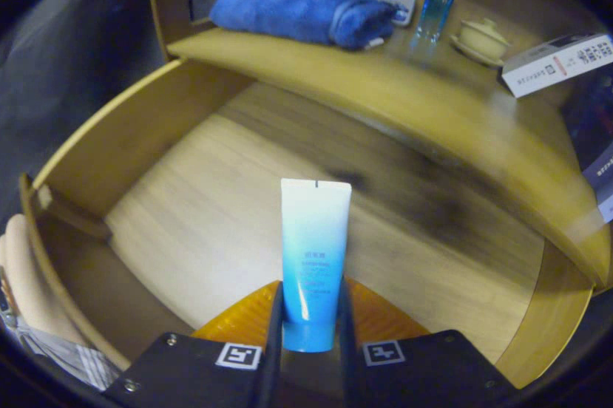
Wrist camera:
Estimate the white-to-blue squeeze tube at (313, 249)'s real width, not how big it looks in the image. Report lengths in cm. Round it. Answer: 3 cm
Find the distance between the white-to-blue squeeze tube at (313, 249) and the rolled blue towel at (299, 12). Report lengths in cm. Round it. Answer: 19 cm
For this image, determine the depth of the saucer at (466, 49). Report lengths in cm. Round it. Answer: 20 cm
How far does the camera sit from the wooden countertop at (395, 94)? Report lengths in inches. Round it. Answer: 5 in
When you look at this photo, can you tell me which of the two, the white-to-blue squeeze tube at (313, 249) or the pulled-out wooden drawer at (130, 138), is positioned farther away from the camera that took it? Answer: the pulled-out wooden drawer
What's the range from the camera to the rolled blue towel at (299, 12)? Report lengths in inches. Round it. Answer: 5 in
